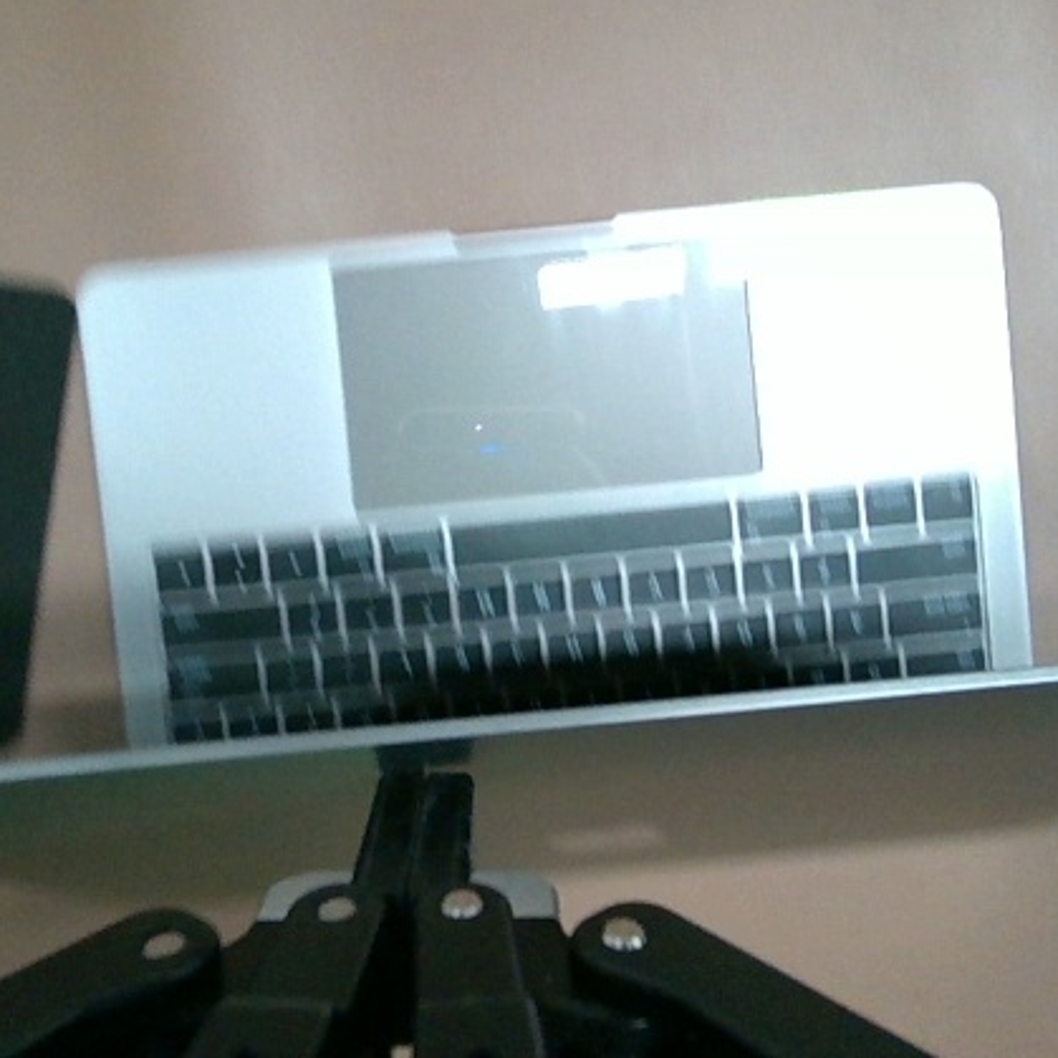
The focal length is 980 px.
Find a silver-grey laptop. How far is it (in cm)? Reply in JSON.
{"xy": [640, 463], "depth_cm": 32.3}
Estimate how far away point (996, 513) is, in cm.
32.2
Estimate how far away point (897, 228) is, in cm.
32.1
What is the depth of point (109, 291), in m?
0.323
